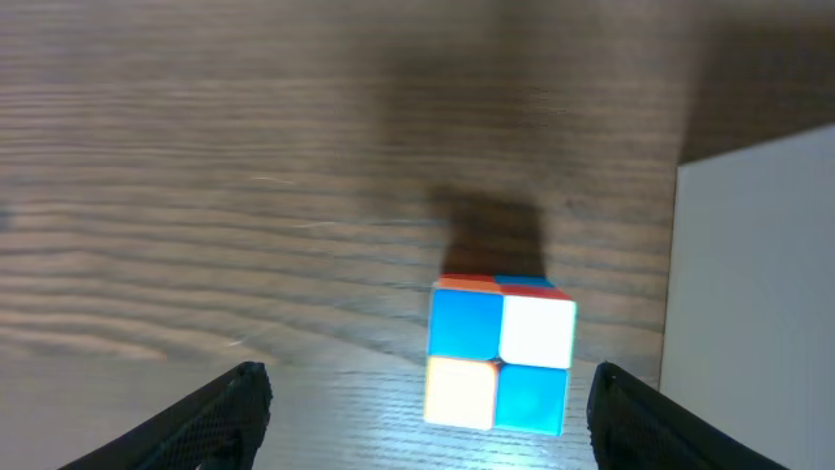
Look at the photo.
- from the fingertips, is the colour cube at (502, 319) under 15cm away
1: Yes
2: No
- 1: Yes
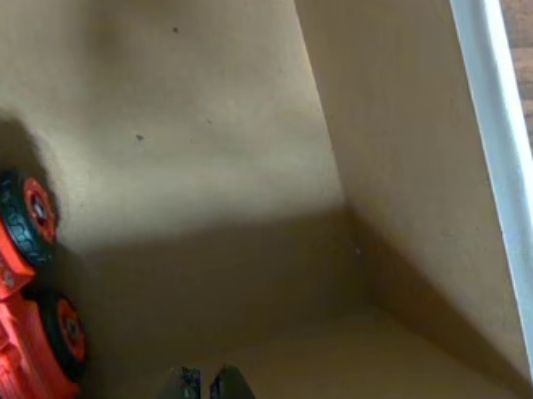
- from the fingertips, is the box at (241, 71) under 6cm away
1: No
2: Yes
- 1: No
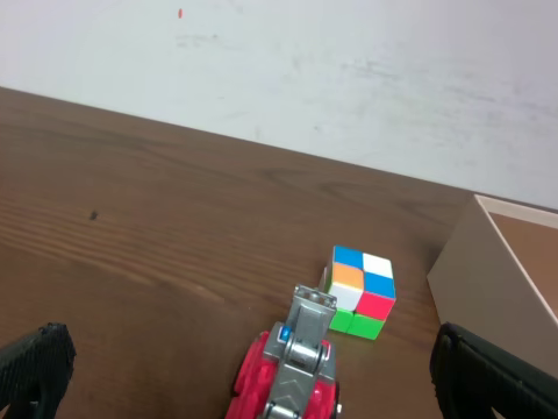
- from the fingertips, is the colour cube at (357, 274) under 50cm away
1: Yes
2: No
- 1: Yes
